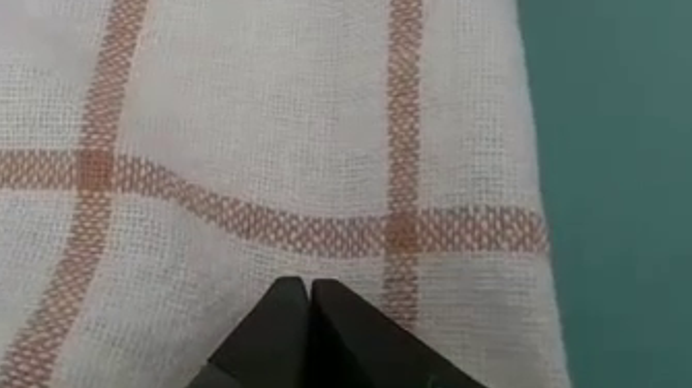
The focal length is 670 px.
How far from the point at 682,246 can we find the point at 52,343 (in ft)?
0.40

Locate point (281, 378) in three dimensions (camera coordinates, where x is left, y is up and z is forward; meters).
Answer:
(0.007, -0.020, 0.071)

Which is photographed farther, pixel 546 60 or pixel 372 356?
pixel 546 60

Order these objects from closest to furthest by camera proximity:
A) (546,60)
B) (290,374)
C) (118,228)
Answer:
(290,374), (118,228), (546,60)

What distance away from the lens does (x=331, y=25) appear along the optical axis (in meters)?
0.13

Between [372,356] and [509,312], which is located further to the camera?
[509,312]

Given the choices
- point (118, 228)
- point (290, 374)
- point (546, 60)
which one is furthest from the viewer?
point (546, 60)

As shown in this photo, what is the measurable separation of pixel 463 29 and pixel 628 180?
0.158ft

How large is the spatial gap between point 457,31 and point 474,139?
0.076 ft

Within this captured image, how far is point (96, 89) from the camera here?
0.12 meters

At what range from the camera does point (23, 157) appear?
11.4cm

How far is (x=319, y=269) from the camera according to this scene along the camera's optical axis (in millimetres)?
116

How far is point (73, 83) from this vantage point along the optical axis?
0.12m

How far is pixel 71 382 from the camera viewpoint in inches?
3.94

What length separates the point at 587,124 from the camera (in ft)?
0.50

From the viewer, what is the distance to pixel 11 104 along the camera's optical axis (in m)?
0.12

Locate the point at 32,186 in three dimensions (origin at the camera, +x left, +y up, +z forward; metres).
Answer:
(0.056, 0.001, 0.112)

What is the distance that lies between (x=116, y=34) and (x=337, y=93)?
4.5 cm

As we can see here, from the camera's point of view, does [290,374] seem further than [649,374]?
No

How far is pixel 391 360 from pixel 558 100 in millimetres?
94

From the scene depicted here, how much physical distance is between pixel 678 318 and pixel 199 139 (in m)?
0.10

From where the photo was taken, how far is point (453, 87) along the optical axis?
127 millimetres

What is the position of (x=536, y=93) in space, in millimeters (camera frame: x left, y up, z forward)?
(-40, 22, 152)
